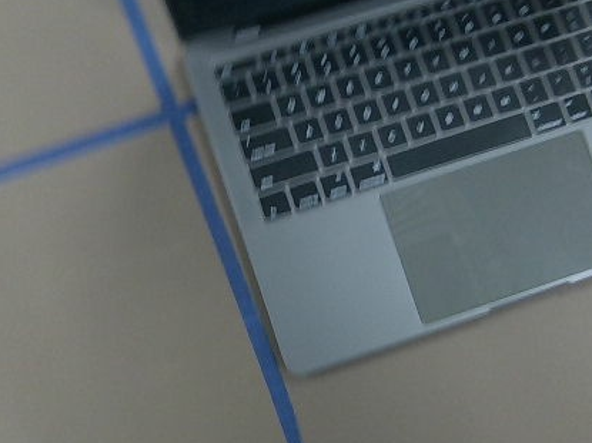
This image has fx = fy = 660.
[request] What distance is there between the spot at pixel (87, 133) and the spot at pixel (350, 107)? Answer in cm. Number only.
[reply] 15.8
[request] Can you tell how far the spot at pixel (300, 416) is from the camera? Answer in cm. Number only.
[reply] 39.0
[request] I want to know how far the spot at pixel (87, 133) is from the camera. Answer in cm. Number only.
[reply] 40.4
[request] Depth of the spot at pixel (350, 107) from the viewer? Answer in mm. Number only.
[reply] 407
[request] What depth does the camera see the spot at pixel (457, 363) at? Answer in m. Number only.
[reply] 0.396
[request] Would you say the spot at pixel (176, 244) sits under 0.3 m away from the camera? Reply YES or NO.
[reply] NO
